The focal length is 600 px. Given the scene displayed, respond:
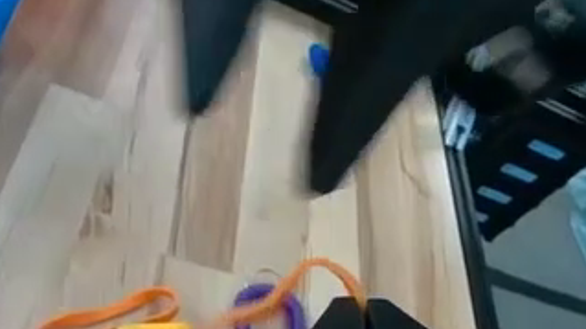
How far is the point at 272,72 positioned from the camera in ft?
1.640

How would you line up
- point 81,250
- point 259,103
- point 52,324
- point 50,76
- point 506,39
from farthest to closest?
point 259,103 → point 50,76 → point 81,250 → point 52,324 → point 506,39

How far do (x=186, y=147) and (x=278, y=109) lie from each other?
3.85 inches

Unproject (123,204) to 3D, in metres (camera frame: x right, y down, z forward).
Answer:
(-0.099, 0.024, 0.349)

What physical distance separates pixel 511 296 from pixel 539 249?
1.239 feet

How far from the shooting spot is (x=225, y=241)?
365mm

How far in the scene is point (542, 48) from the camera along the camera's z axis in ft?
0.621

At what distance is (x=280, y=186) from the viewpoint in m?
0.417

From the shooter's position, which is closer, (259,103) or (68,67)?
(68,67)

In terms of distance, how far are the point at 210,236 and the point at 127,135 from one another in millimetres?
86

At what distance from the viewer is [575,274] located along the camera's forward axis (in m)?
2.336

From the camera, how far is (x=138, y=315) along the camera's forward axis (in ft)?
1.009

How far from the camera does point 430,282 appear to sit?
42.4 cm

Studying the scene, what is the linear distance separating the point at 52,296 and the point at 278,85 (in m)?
0.260

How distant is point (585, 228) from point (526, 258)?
0.553 m

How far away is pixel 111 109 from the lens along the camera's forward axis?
0.394 metres

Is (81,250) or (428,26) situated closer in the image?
(428,26)

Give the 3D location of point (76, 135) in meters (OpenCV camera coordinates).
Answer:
(-0.132, -0.017, 0.368)

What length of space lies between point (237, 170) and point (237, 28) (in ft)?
0.949

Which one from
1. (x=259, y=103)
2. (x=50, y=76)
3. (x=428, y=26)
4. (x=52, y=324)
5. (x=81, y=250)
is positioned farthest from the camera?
(x=259, y=103)

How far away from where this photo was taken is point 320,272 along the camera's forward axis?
38.3cm

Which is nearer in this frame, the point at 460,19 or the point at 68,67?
the point at 460,19

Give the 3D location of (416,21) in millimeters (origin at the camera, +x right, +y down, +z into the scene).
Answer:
(30, -34, 148)
